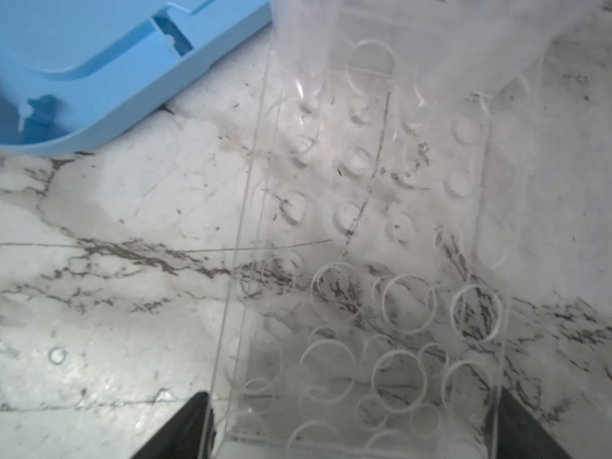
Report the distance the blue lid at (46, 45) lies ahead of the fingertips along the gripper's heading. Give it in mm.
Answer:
61
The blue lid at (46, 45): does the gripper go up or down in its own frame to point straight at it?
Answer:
up
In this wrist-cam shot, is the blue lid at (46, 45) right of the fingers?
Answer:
no
